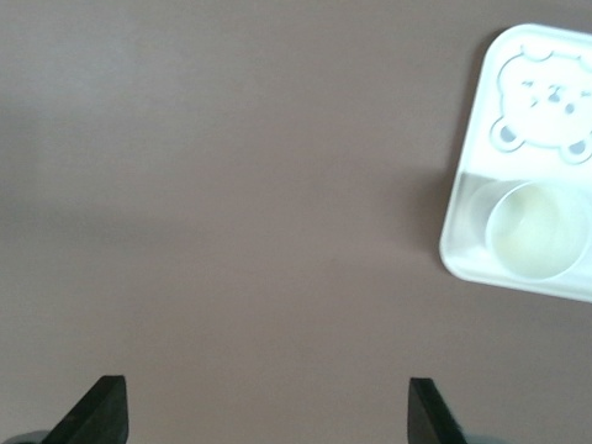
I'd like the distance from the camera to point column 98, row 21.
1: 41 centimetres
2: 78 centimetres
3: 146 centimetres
1
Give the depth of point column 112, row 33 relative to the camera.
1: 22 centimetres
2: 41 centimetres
2
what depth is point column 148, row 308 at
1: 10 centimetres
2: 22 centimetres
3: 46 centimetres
3
